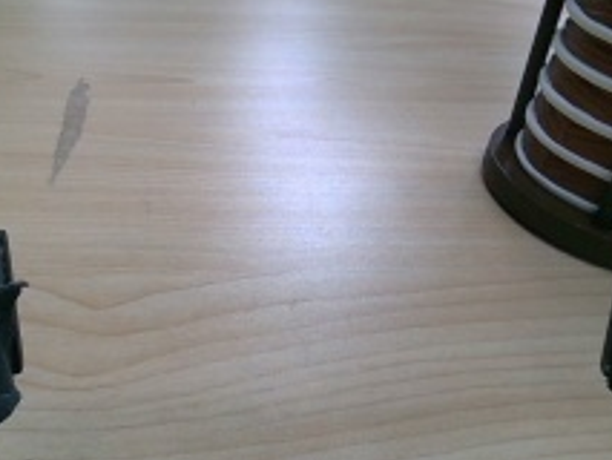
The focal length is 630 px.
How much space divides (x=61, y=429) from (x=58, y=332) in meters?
0.033

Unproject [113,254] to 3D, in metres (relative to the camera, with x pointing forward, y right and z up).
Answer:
(0.196, -0.062, -0.008)

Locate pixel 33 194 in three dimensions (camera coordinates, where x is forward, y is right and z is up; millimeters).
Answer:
(216, -98, 13)

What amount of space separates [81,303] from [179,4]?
282 mm

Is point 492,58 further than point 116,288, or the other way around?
point 492,58

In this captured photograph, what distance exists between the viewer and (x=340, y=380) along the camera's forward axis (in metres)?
0.169

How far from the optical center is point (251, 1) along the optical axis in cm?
42.4

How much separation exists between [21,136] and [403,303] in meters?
0.165

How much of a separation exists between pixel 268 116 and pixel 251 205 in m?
0.073

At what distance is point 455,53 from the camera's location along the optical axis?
15.50 inches

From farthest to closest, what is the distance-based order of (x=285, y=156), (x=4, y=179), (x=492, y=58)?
(x=492, y=58)
(x=285, y=156)
(x=4, y=179)

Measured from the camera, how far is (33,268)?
0.185 m

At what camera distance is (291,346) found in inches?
6.91

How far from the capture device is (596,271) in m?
0.227

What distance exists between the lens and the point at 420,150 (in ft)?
0.929

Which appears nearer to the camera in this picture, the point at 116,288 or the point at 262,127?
the point at 116,288

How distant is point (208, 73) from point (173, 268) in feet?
0.511

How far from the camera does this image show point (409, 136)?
29.2 centimetres

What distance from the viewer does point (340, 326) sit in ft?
0.609

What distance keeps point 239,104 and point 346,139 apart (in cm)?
5.4

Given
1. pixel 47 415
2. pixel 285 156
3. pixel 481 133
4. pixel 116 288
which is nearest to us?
pixel 47 415

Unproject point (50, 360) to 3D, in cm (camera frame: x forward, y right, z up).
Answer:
(15.8, -6.8, -3.5)

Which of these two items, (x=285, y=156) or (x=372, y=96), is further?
(x=372, y=96)
